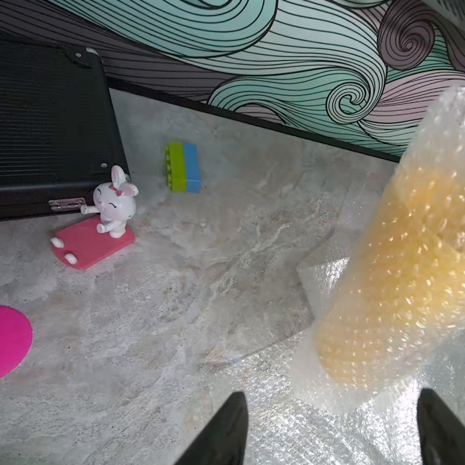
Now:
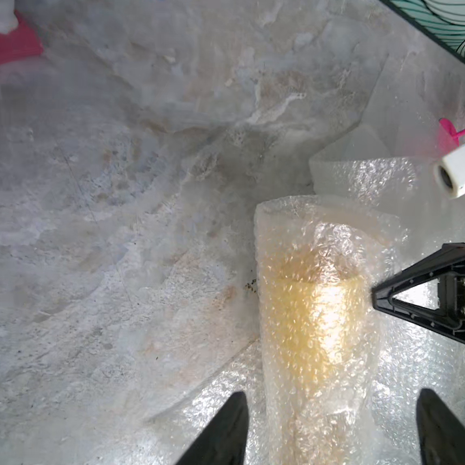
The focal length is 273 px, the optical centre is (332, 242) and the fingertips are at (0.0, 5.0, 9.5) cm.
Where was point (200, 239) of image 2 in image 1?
[223, 336]
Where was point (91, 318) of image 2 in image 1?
[154, 401]
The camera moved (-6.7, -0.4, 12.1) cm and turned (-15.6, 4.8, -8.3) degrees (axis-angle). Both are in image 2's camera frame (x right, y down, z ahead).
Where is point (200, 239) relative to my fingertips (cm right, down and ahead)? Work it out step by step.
In image 1: (223, 336)
Lens distortion: small
Corrected for the turn = (223, 336) rotated by (15.6, -4.8, 8.3) degrees = (194, 243)
Shift in x = 194 − 200 = -6 px, too small to triangulate
Depth ≈ 25.9 cm
Right of the camera = (x − centre x) × depth ÷ focal length = (200 − 332) × 25.9 ÷ 273 = -12.5 cm
Down from the camera = (y − centre y) × depth ÷ focal length = (239 − 242) × 25.9 ÷ 273 = -0.3 cm
From the fingertips = (right, down, depth) − fingertips = (-12.5, -0.3, 25.9) − (0.0, 5.0, 9.5) = (-12.5, -5.3, 16.4) cm
Is that point where the fingertips would close? no
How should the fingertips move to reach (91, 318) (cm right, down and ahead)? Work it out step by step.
In image 1: (154, 401)
Lens distortion: small
Corrected for the turn = (154, 401) rotated by (15.6, -4.8, 8.3) degrees = (124, 293)
Shift in x = 124 − 91 = 33 px
Pixels from centre = 124 − 332 = -208 px
Depth = (focal length × move right − pixels from centre × move ahead) ÷ shift = (273 × (-6.7) − (-208) × 12.1) ÷ 33 = (-1829.1 − (-2516.8)) ÷ 33 = 687.7 ÷ 33 = 20.8 cm
Right of the camera ≈ -18.4 cm
Down from the camera ≈ 5.5 cm
From the fingertips = (right, down, depth) − fingertips = (-18.4, 5.5, 20.8) − (0.0, 5.0, 9.5) = (-18.4, 0.5, 11.3) cm
Is that point where the fingertips would close? no
